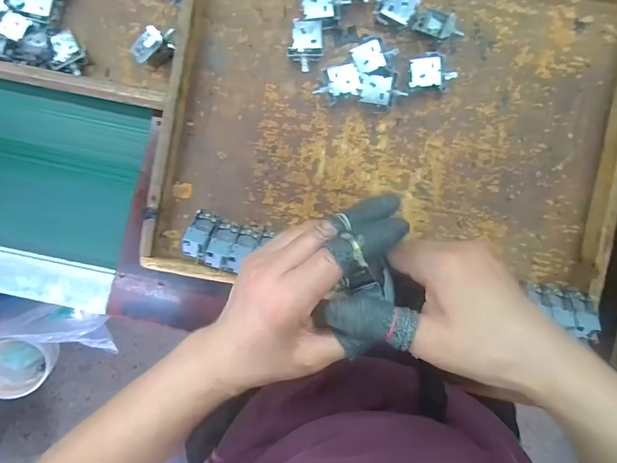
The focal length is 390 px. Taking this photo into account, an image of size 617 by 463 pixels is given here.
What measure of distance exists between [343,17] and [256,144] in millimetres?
172

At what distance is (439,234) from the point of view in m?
0.448

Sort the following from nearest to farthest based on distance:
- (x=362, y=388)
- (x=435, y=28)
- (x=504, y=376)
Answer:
(x=504, y=376) → (x=362, y=388) → (x=435, y=28)

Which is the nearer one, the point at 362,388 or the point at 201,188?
the point at 362,388

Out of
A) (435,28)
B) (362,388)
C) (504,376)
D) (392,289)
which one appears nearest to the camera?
(504,376)

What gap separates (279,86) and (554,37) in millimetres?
308

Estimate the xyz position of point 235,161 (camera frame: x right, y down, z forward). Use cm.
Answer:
(-8.5, -8.1, 44.4)

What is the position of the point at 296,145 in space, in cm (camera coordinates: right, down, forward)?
(-1.4, -9.9, 44.4)

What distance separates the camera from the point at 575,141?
43.8 cm

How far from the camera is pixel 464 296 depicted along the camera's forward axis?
0.232 meters

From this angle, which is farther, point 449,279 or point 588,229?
point 588,229

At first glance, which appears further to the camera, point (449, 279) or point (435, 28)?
point (435, 28)

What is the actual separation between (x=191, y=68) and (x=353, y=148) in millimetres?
203

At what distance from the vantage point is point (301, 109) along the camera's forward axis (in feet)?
1.451

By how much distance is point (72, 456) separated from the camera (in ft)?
0.834

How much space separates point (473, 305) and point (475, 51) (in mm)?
329

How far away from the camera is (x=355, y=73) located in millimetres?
417

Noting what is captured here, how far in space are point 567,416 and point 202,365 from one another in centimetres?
22.6

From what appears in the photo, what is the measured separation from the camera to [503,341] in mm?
225

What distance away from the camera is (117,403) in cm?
27.0

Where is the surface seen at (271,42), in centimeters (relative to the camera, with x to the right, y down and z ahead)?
(-4.2, -21.4, 43.5)

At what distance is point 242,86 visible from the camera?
17.24 inches

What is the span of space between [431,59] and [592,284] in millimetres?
297
